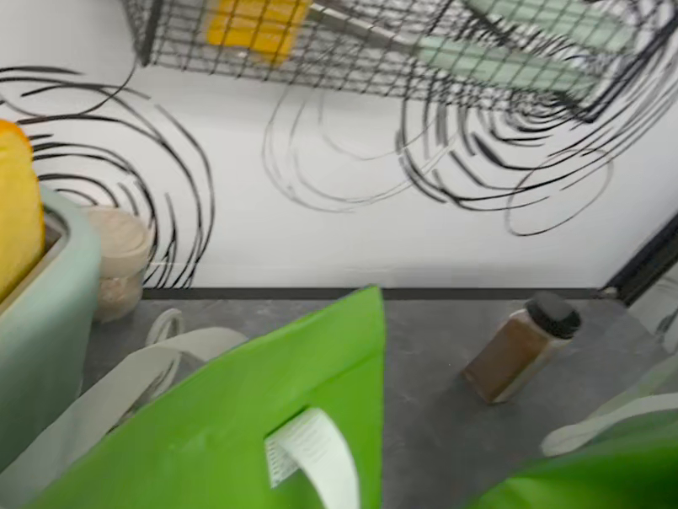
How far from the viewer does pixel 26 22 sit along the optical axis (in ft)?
1.17

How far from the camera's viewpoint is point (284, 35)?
24.4 cm

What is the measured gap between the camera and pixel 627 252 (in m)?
0.90

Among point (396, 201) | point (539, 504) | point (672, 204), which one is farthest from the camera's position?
point (672, 204)

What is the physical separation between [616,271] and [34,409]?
0.81m

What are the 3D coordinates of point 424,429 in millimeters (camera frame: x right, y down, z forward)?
(67, 148, 574)

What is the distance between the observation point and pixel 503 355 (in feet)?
2.03

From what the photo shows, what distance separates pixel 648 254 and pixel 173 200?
658 millimetres

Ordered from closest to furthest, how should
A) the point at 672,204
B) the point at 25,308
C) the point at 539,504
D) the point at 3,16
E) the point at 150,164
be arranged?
1. the point at 25,308
2. the point at 3,16
3. the point at 539,504
4. the point at 150,164
5. the point at 672,204

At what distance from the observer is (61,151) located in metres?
0.43

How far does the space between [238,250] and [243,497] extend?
1.292 feet

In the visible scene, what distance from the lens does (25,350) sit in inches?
10.06

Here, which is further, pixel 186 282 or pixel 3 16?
pixel 186 282

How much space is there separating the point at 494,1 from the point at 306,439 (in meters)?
0.22

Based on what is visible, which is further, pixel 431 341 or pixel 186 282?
pixel 431 341

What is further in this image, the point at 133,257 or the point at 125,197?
the point at 125,197

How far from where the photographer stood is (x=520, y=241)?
2.581 feet

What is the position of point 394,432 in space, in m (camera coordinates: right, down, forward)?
(0.041, 0.148, 0.552)

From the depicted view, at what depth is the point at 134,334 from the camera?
486 millimetres

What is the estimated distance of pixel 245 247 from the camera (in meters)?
0.60

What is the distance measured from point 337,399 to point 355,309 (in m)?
0.04

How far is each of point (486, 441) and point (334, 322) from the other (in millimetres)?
391

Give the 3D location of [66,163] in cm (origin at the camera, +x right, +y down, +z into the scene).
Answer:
(-23.0, -7.4, 44.2)
